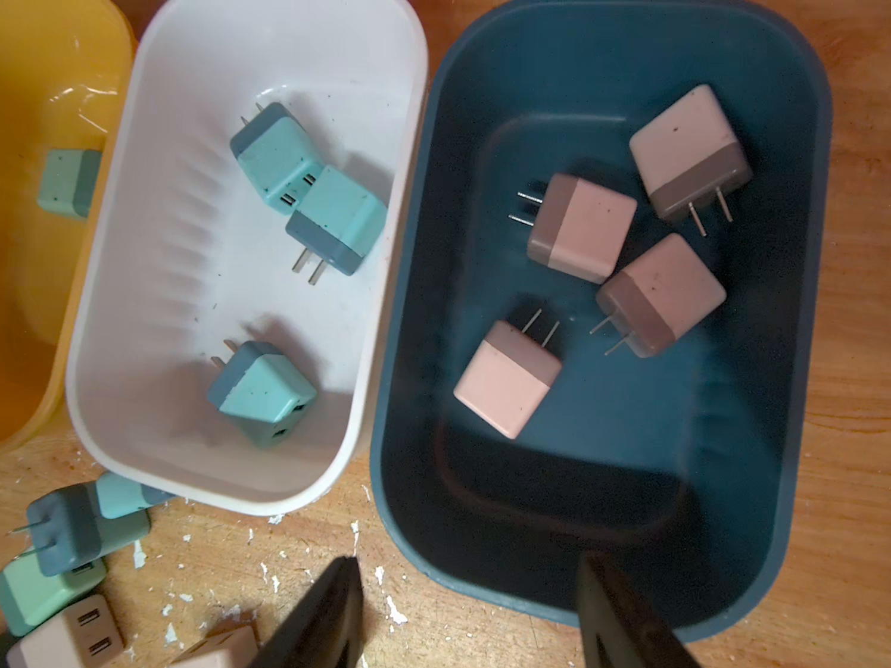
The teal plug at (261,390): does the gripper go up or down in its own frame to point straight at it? down
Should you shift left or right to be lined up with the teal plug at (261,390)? left
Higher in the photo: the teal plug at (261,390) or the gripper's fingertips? the teal plug at (261,390)
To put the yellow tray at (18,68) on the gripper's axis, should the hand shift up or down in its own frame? up
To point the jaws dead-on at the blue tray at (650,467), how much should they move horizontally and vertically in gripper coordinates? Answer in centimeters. right: 9.5 cm and down: 6.1 cm
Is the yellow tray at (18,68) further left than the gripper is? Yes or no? yes
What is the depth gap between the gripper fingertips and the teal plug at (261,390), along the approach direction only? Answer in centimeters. 13.0 cm
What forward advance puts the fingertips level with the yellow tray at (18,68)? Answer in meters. 0.268 m
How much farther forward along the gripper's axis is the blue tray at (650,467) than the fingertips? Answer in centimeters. 10.4 cm
